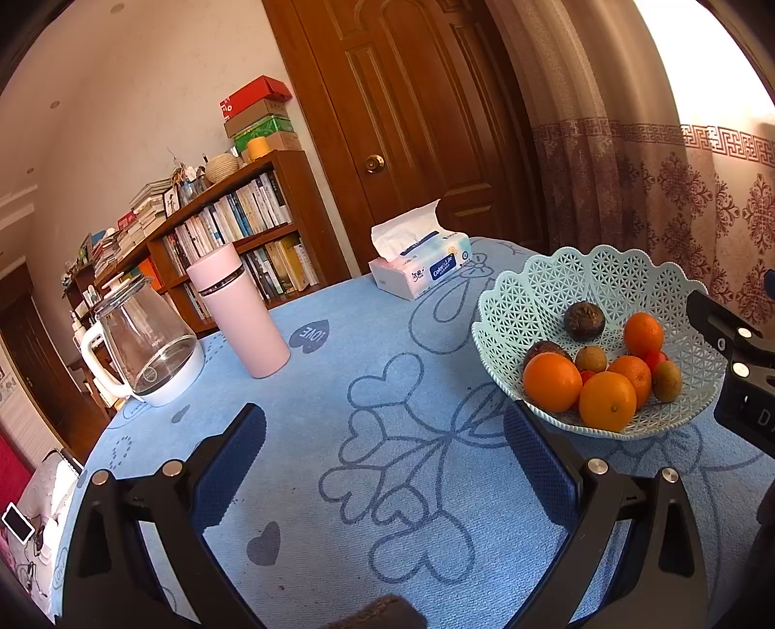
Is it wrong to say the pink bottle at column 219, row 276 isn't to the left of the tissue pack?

yes

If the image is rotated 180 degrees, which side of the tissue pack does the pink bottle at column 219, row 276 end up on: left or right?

right

